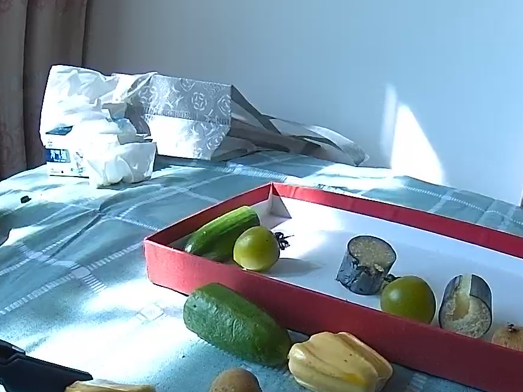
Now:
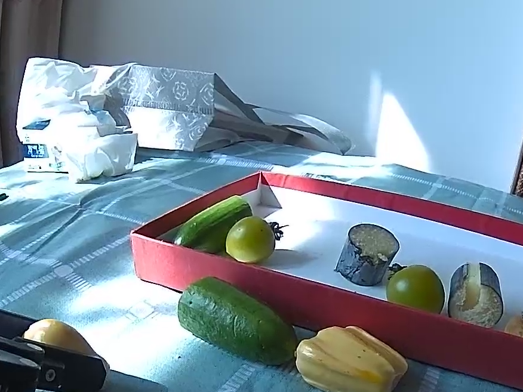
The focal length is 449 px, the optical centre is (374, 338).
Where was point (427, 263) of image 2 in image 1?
[421, 274]
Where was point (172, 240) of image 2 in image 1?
[182, 248]
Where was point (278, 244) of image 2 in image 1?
[283, 253]
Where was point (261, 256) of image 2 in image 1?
[266, 264]
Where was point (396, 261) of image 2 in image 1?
[391, 272]
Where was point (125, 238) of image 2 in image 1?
[139, 244]
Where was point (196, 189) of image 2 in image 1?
[210, 198]
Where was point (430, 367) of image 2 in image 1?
[417, 373]
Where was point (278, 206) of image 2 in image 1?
[288, 216]
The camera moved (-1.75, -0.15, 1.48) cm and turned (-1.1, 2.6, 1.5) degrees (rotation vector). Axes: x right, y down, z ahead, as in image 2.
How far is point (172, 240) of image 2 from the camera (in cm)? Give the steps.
In image 1: (182, 248)
Lens distortion: too large to triangulate
Depth by eye ≈ 30.0 cm
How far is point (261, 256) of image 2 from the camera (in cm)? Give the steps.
In image 1: (266, 264)
Lens distortion: small
Corrected for the turn = (266, 264) rotated by (1.1, -2.6, -1.5) degrees = (242, 257)
Parallax in x = 242 - 261 = -19 px
Pixels from centre = 242 - 374 = -132 px
Depth = (focal length × move right - pixels from centre × move ahead) / parallax = (449 × (-1.75) - (-132) × 1.48) / (-19) = (-785.75 - (-195.36)) / (-19) = -590.39 / (-19) = 31.1 cm
